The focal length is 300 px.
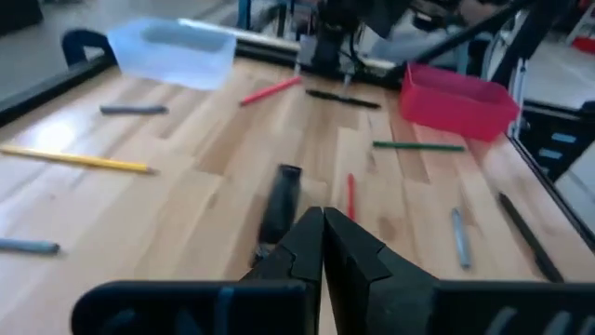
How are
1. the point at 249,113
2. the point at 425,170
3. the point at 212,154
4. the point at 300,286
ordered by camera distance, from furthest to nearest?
the point at 249,113
the point at 425,170
the point at 212,154
the point at 300,286

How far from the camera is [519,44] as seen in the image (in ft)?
1.86

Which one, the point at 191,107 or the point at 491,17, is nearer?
the point at 191,107

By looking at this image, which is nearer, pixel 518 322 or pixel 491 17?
pixel 518 322

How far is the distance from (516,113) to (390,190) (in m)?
0.29

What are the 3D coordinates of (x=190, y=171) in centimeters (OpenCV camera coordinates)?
(-13.0, 0.2, 35.8)

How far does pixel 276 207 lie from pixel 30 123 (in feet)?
1.16

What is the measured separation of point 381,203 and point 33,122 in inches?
17.84

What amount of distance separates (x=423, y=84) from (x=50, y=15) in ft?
12.67

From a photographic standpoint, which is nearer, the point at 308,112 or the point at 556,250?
the point at 556,250

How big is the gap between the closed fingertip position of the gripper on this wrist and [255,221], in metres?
0.22

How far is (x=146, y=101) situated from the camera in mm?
462

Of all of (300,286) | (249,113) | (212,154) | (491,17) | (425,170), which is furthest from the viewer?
(491,17)

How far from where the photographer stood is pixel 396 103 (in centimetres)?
60.1

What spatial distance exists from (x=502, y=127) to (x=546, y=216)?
0.18 m

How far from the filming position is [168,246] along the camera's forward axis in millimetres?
277

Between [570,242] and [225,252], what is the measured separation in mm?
410

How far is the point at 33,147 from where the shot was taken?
0.35m

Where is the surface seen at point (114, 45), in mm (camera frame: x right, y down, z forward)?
(-301, -204, 487)

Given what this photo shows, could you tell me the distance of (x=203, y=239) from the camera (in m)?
0.29

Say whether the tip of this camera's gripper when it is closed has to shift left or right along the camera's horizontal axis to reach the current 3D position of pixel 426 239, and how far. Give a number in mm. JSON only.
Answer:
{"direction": "right", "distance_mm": 131}

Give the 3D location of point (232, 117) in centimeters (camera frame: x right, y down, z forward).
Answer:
(-10.3, -8.1, 46.7)

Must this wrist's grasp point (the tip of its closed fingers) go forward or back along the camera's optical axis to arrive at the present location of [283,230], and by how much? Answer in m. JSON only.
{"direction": "forward", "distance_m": 0.141}

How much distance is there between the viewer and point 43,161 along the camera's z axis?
332 mm

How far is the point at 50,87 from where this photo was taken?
42.8cm

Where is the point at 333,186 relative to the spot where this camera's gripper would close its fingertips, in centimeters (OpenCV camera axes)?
(3.2, 0.2, 26.9)

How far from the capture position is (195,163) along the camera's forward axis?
1.220 feet
